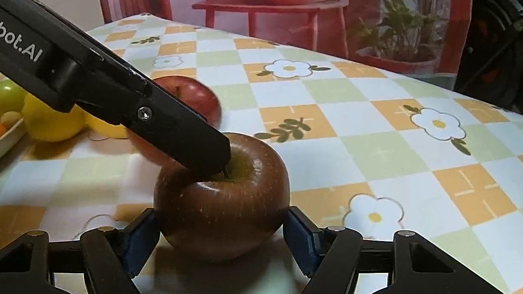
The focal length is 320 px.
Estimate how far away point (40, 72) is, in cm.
7.8
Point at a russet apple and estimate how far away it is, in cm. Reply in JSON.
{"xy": [218, 218], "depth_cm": 11.7}
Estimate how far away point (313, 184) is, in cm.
20.0
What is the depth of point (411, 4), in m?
0.83
